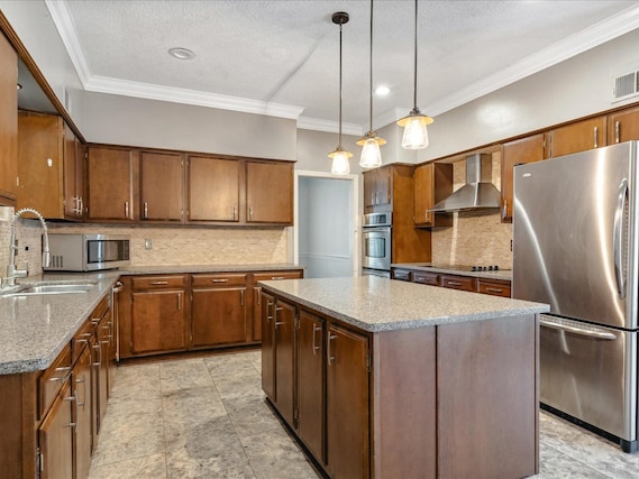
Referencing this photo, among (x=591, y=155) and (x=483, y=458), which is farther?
(x=591, y=155)

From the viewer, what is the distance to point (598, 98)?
3096mm

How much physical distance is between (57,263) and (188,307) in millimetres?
1221

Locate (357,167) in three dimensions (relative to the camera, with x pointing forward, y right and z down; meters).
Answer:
(5.72, 0.54, -1.02)

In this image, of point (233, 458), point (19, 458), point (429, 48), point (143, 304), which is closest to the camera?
point (19, 458)

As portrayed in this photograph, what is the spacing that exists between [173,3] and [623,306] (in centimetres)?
340

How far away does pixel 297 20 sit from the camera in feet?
9.63

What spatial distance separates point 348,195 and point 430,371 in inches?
183

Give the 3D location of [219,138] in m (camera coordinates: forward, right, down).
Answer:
(4.60, -1.13, -1.15)

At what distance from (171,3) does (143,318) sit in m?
2.76

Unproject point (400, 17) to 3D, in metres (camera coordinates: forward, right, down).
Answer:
(2.88, 0.58, -1.59)

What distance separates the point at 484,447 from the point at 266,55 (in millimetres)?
3280

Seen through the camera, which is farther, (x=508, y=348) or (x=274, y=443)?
(x=274, y=443)

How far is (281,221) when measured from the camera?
4.89m

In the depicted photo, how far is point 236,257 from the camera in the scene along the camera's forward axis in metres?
4.94

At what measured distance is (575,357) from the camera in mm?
2582

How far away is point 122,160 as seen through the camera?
13.7 feet

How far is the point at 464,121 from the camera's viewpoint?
443 centimetres

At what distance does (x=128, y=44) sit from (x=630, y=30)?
12.5 ft

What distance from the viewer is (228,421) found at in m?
2.71

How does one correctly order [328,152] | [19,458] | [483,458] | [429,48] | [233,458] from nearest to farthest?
[19,458] < [483,458] < [233,458] < [429,48] < [328,152]

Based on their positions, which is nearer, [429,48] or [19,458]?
[19,458]

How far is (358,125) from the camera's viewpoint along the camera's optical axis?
5.64 meters
